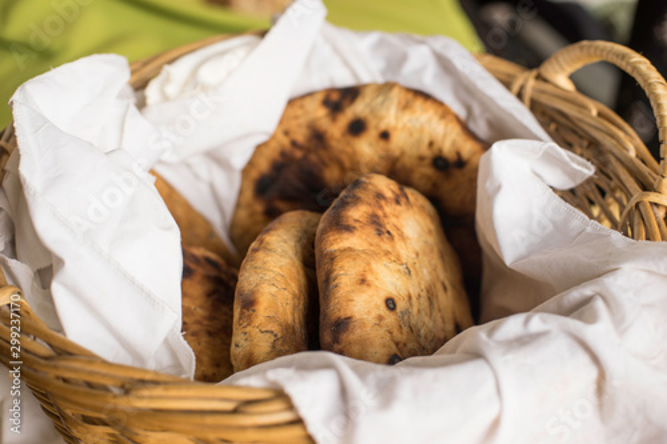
Of point (384, 126) and point (2, 55), the shallower in depth is point (384, 126).
The estimated depth of the round flatbread near (354, 152) from the camera is 61.6 cm.
By my estimate, point (631, 171) is 57.2 cm from the camera.
The distance from the camera to point (219, 279) comes out to 57.4 cm.
